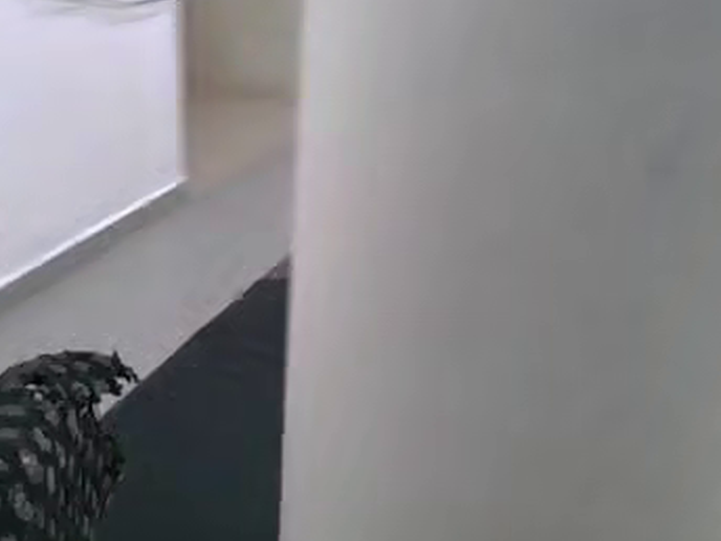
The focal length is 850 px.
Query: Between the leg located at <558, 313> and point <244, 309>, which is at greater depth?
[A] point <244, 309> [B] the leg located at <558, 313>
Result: A
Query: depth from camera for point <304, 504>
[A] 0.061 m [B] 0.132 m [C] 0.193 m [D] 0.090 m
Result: A
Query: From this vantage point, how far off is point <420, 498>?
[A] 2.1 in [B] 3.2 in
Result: A
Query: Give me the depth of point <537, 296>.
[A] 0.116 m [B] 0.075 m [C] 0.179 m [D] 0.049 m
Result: D
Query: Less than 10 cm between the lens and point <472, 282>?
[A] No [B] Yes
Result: B
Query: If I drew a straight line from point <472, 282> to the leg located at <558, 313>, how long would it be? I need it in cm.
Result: 0.5 cm.
